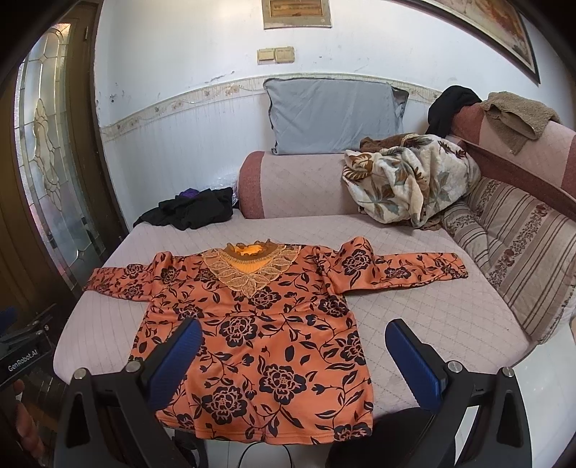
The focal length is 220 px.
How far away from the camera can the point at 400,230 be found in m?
0.707

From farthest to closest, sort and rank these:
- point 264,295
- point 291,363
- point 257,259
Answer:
point 257,259
point 264,295
point 291,363

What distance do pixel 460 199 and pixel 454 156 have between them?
20.3 centimetres

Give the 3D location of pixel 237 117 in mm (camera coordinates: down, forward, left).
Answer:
(-660, 908, 266)

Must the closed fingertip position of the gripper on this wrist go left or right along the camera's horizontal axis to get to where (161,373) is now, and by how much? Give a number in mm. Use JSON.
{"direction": "left", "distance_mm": 53}

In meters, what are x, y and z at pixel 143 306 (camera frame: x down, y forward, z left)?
(0.140, 0.466, 0.386)

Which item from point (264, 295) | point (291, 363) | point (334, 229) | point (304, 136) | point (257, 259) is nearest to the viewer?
point (291, 363)

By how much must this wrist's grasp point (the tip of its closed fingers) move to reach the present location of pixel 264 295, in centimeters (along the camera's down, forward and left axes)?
(6.2, 37.5, 6.5)

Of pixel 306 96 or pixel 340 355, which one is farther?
pixel 306 96

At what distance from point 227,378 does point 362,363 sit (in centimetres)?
23.4

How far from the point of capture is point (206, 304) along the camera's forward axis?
0.473 m

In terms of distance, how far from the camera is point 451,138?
68.2 cm

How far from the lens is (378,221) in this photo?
0.766 meters

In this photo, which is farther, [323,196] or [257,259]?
[323,196]

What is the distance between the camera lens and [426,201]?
24.87 inches

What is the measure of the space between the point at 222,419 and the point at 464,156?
1.061 m

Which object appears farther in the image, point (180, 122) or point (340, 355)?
point (180, 122)

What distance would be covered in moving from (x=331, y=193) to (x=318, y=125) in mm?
323

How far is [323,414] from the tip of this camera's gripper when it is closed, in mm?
264

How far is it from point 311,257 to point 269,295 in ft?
0.581

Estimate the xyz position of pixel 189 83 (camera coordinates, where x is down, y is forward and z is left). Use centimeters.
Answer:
(-84.7, 77.0, 50.9)

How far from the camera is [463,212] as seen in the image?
649mm

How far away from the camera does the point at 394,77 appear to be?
2.518ft

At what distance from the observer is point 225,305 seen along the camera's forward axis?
0.468 m

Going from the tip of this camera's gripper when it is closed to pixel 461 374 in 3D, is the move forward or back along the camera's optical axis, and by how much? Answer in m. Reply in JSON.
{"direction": "back", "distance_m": 0.073}

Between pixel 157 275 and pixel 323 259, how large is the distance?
1.497ft

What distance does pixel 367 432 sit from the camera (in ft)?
0.766
